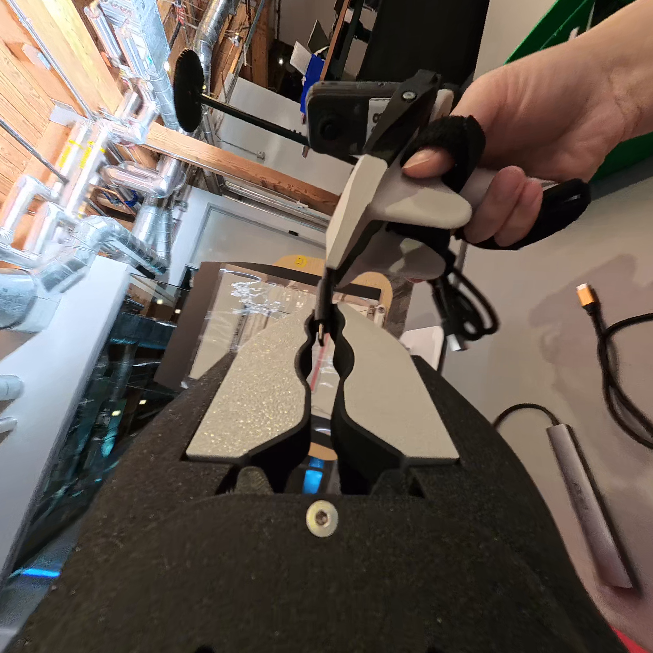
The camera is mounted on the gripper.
Which is farther away in this picture, the orange usb-c plug at (586,298) or the grey table at (530,371)? Answer in JSON.
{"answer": "grey table"}

Work out how far the point at (269,152) is from the grey table at (530,371). Give it in m. Answer in JSON.
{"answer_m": 5.753}

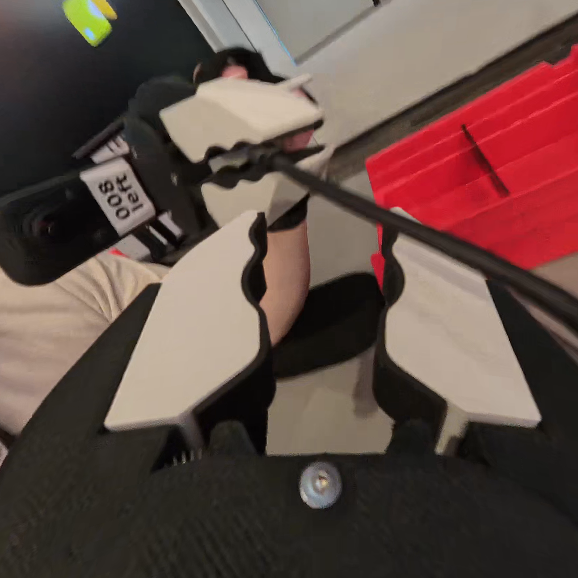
Which is farther away in this picture, the red bin at (548,157) or the point at (116,54)? Answer in JSON.
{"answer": "point at (116,54)"}

Work out how far the point at (352,107) is from the red bin at (548,157). Give it in m. Answer in JSON.
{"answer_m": 2.538}

